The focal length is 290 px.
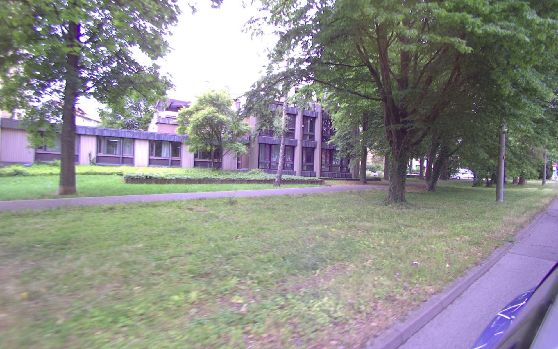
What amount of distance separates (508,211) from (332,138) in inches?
742

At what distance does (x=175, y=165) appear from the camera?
95.6 ft

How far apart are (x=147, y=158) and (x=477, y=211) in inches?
1042

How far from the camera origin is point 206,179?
20.5m

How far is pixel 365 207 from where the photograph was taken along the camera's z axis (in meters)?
11.3

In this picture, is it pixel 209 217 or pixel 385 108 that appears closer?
pixel 209 217

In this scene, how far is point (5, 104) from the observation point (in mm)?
13573

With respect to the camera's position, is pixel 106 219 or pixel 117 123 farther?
pixel 117 123

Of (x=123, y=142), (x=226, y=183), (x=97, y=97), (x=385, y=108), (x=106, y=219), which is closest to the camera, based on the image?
(x=106, y=219)

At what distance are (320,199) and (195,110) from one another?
50.0ft

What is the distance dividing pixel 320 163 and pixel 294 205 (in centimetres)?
1982

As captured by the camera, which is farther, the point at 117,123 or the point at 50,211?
the point at 117,123

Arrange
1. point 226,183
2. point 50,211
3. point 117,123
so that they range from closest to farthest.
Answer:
point 50,211
point 226,183
point 117,123

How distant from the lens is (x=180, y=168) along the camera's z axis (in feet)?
86.3

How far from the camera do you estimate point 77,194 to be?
13.0 m

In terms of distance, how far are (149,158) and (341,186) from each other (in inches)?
728

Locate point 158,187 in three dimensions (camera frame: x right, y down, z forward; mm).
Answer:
(-6894, 919, 17042)

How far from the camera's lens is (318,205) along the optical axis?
37.5 feet

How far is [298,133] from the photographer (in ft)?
97.7

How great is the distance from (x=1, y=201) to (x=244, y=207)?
851 cm

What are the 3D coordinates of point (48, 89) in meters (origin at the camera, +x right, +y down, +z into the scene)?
(-10.82, -3.76, 13.76)

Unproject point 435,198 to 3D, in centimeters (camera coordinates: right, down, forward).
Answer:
(863, 139, 1550)

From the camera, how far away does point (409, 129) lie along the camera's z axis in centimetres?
1043
